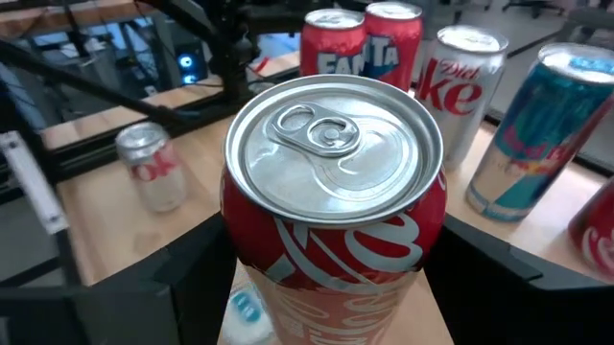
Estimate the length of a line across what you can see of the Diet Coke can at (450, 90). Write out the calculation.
Real span ≈ 6.0 cm
Edges: (420, 78), (486, 106)
Apparent span = √((486 - 420)² + (106 - 78)²) = 72 px
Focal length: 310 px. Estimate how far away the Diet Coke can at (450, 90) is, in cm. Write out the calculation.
Distance from the camera = focal length × real span / apparent span = 310 × 6.0 / 72 = 25.8 cm
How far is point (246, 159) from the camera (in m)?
0.081
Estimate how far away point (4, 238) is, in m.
1.452
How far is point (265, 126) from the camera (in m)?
0.087
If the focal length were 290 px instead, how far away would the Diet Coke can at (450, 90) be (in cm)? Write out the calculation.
Distance from the camera = focal length × real span / apparent span = 290 × 6.0 / 72 = 24.2 cm
